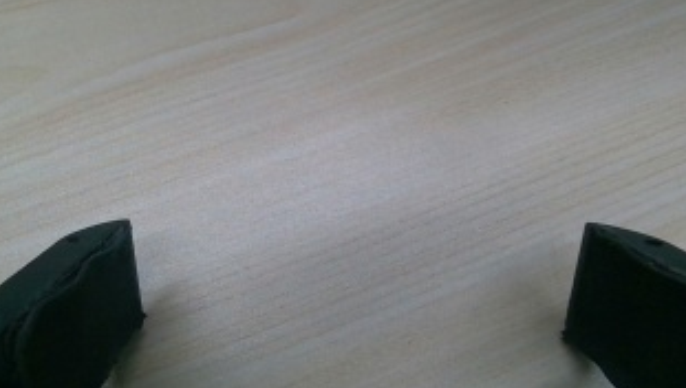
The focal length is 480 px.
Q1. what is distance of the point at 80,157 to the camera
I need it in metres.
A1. 0.117 metres

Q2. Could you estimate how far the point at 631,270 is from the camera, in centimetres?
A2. 7.6 centimetres

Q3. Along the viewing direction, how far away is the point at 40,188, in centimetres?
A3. 11.2 centimetres

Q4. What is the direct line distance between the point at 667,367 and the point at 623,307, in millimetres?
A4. 10 millimetres

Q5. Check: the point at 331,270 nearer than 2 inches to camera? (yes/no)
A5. No

